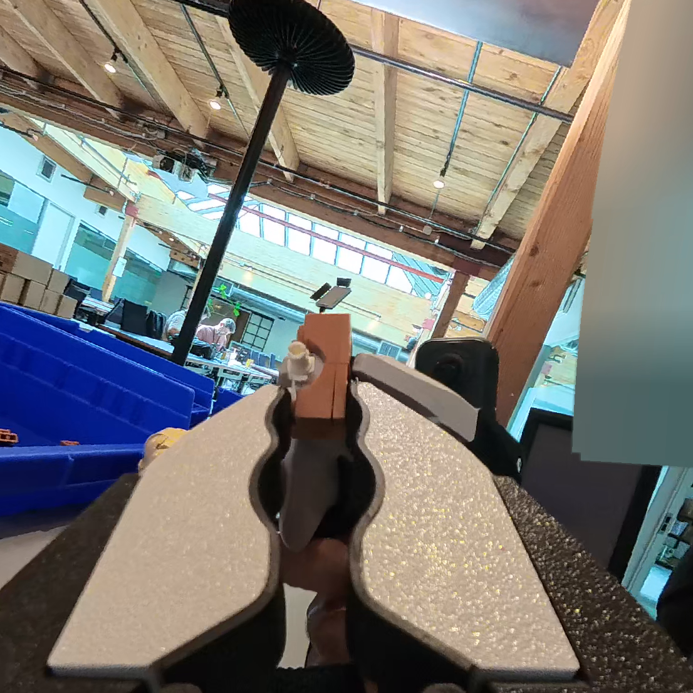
Prompt: is the brown brick block @ (x=323, y=375) further away than 70 mm from cam
Response: yes

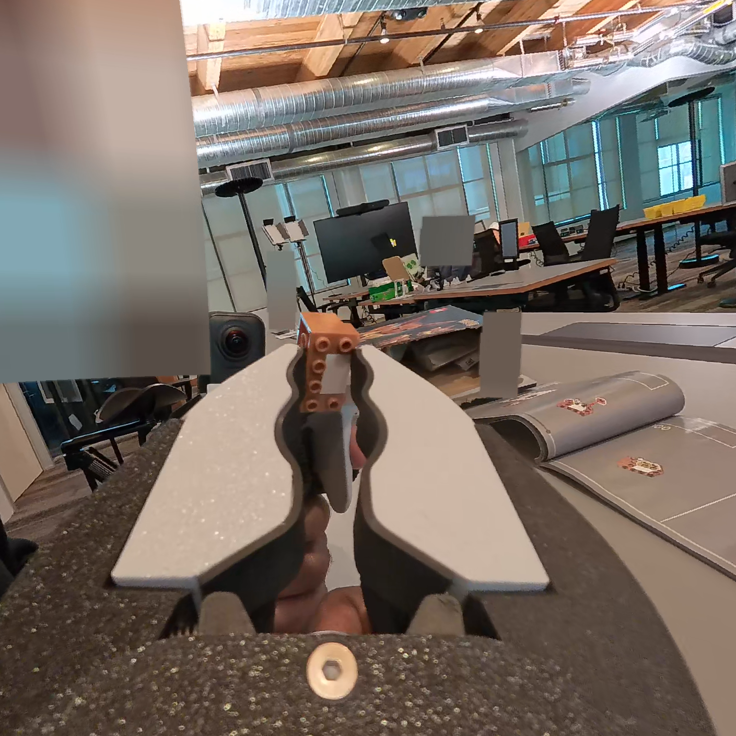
Prompt: is the open grey instruction booklet @ (x=644, y=465) further away than 200 mm from cam
Response: yes

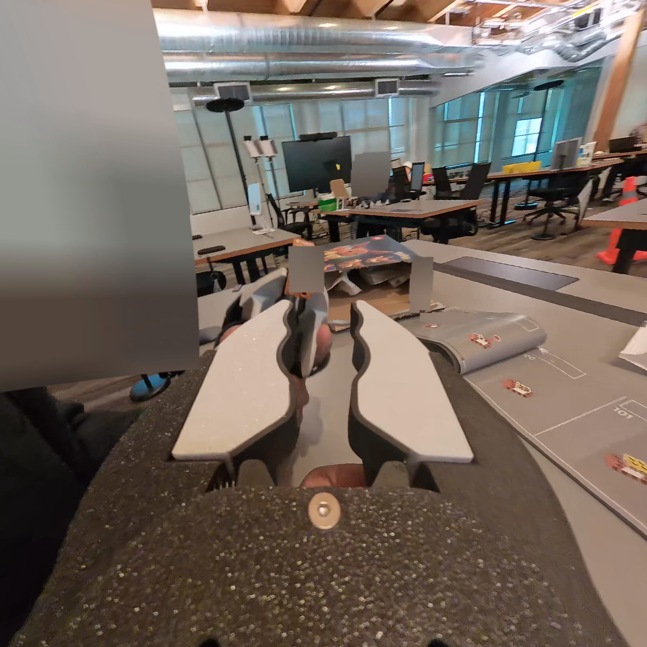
Prompt: is the torn-open cardboard box @ (x=371, y=276) further away than 900 mm from cam
Response: no

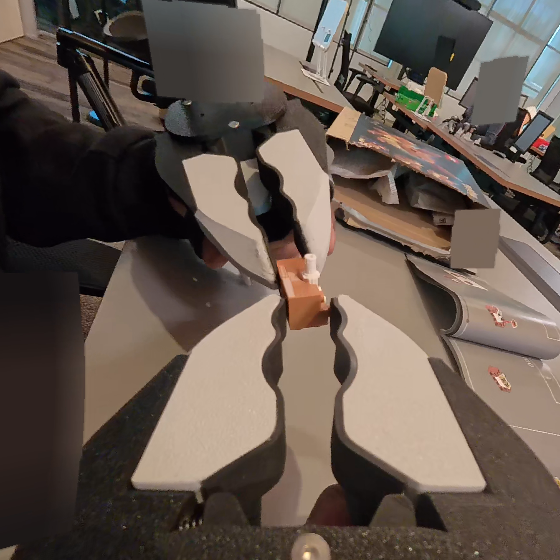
Prompt: is the open booklet @ (x=502, y=322) further away than 100 mm from cam
Response: yes

